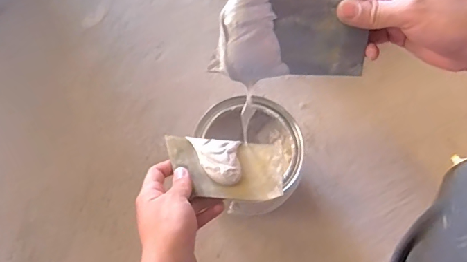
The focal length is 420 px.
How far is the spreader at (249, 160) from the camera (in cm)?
51.0
